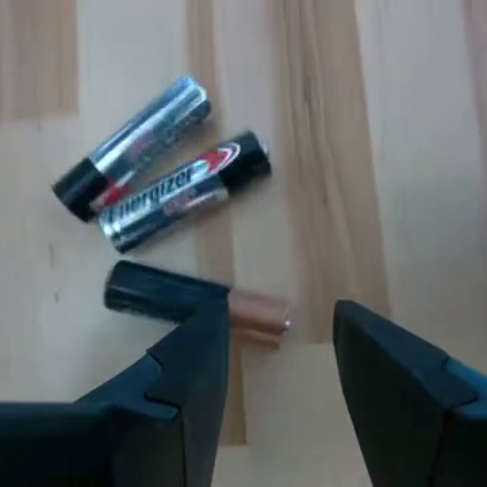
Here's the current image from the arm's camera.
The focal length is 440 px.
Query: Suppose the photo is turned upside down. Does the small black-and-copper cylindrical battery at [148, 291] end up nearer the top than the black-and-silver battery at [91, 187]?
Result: Yes
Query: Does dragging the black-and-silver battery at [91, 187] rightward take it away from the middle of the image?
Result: No
